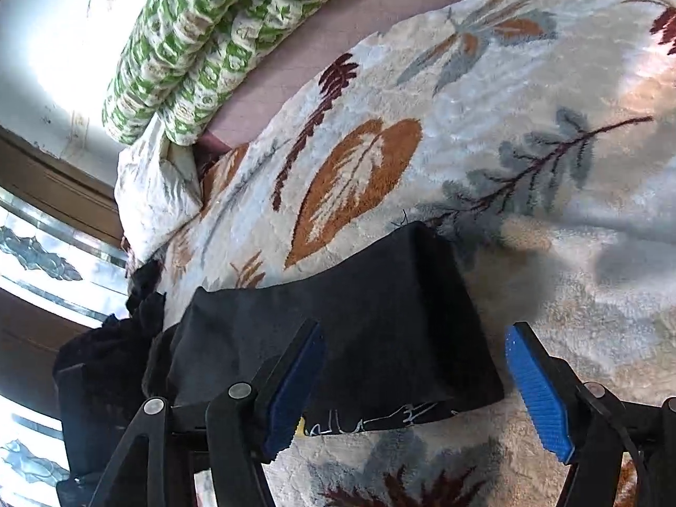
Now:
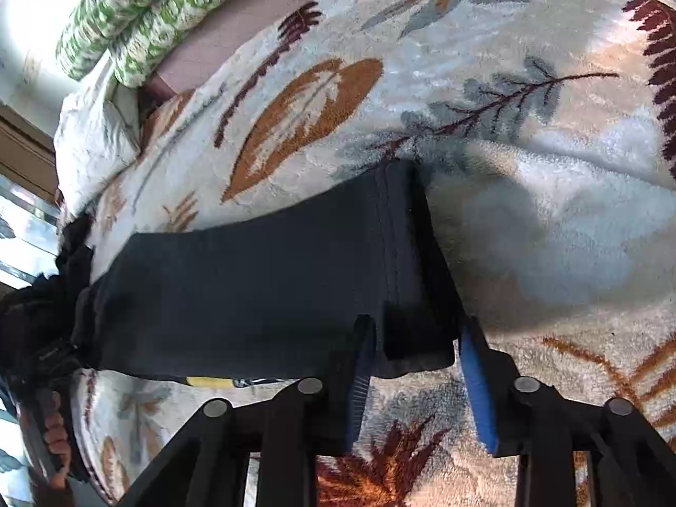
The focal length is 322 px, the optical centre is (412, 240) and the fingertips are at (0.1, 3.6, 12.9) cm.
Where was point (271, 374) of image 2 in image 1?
[335, 425]
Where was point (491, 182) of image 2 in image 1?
[526, 258]
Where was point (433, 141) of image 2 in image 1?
[472, 217]
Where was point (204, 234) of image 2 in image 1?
[267, 289]
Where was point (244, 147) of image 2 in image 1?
[300, 212]
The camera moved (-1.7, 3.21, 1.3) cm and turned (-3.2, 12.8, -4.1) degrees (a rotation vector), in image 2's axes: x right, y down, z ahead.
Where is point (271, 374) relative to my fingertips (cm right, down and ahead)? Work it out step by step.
Match in image 1: (335, 425)
Lens distortion: too large to triangulate
Depth by eye ~ 15.2 cm
Right of the camera ~ -7.7 cm
Down from the camera ~ 7.3 cm
From the fingertips = (right, down, depth) - fingertips = (-7.7, 7.3, 15.2) - (0.1, 3.6, 12.9) = (-7.8, 3.7, 2.3) cm
Between the fingers? no
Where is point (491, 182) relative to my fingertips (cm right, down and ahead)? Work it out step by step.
Match in image 1: (526, 258)
Lens distortion: small
With the camera's turn undone = (526, 258) rotated by (3.2, -12.8, 4.1) degrees = (449, 245)
Shift in y = 245 - 182 = 63 px
Pixels from centre = 245 - 240 = 5 px
Depth = (focal length * move down - pixels from centre * move ahead) / shift = (322 * 3.21 - 5 * 1.3) / 63 = (1033.62 - 6.5) / 63 = 1027.12 / 63 = 16.3 cm
Right of the camera ~ 4.1 cm
Down from the camera ~ -3.0 cm
From the fingertips = (right, down, depth) - fingertips = (4.1, -3.0, 16.3) - (0.1, 3.6, 12.9) = (4.0, -6.6, 3.4) cm
Between the fingers? no
